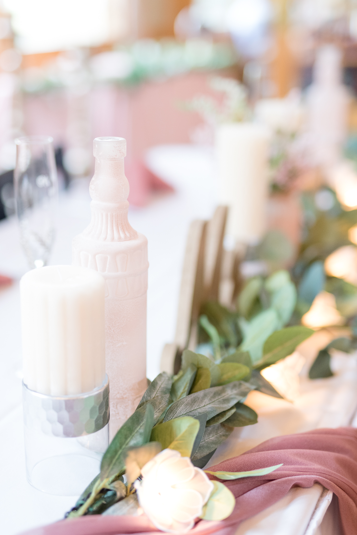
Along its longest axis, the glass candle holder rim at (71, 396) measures 72 mm.
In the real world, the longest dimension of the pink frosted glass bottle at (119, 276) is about 284 mm.
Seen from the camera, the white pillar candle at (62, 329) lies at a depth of 676 mm.
